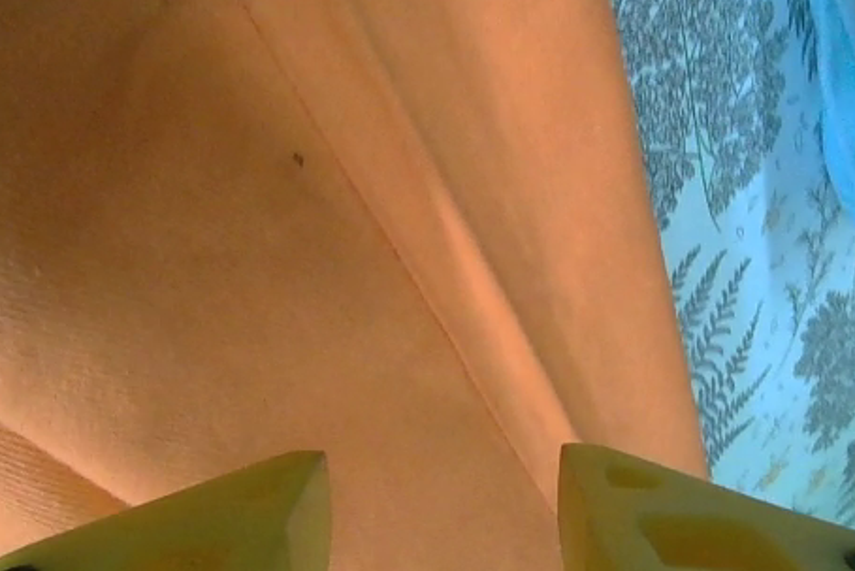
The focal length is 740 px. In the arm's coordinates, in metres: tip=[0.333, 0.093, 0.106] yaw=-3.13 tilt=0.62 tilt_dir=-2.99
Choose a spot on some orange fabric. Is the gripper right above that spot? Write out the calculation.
Orange fabric: pixel (225, 166)
Going straight down, the gripper lands at: (236, 284)
Offset right in the picture ≈ 0.002 m
Offset up in the picture ≈ 0.024 m
Picture right, in the arm's axes = (cos(yaw), sin(yaw)) = (cos(-3.13), sin(-3.13)) = (-1.000, -0.012)
Picture up, in the arm's axes = (-sin(yaw), cos(yaw)) = (0.012, -1.000)
Move = offset right · picture right + offset up · picture up = 0.002 · (-1.000, -0.012) + 0.024 · (0.012, -1.000) = (-0.002, -0.024) m
Goal = tip + move = (0.333, 0.093) + (-0.002, -0.024) = (0.331, 0.069) m
Length of the move = √((-0.002)² + (-0.024)²) = 0.024 m
Lined up (within 0.02 m)? 0.024 ≥ 0.02, so no
